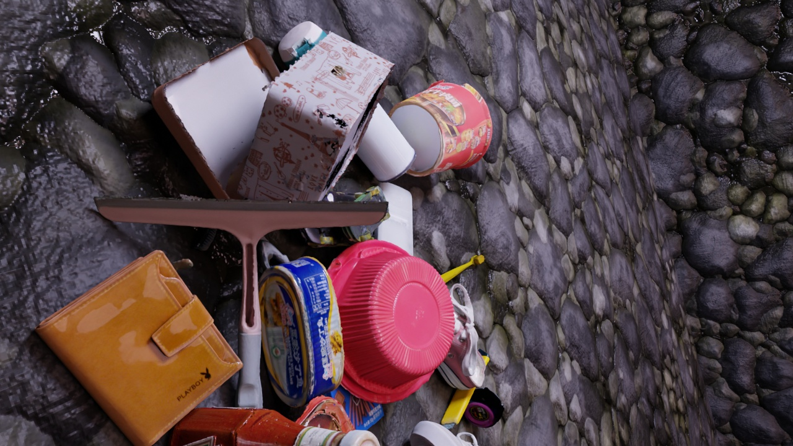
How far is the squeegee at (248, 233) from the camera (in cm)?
53.1
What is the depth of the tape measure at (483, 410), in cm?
86.8
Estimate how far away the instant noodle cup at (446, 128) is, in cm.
83.5
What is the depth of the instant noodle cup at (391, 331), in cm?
65.8
